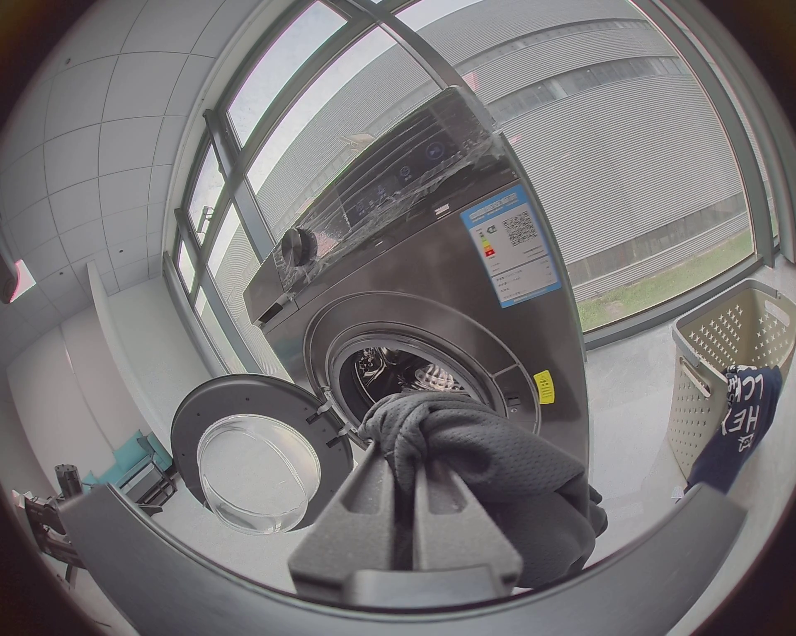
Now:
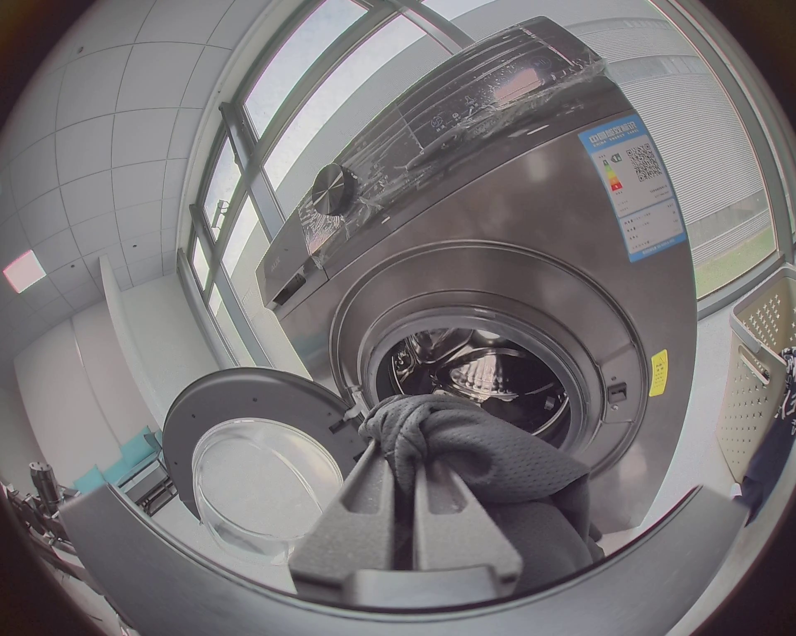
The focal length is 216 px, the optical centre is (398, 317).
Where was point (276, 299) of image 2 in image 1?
[261, 319]
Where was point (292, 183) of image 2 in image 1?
[273, 190]
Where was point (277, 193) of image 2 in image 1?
[259, 198]
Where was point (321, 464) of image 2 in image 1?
[301, 450]
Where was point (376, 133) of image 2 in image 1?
[323, 204]
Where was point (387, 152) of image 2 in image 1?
[330, 223]
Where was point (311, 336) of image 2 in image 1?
[288, 346]
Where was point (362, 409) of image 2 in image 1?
[332, 404]
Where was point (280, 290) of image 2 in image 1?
[264, 312]
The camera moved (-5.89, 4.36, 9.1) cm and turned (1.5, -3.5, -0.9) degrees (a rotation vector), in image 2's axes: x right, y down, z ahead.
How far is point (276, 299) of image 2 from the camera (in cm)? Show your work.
Same point in image 1: (261, 319)
Lens distortion: too large to triangulate
Depth ≈ 36.9 cm
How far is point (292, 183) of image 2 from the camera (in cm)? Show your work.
Same point in image 1: (273, 190)
Lens distortion: too large to triangulate
Depth ≈ 123.3 cm
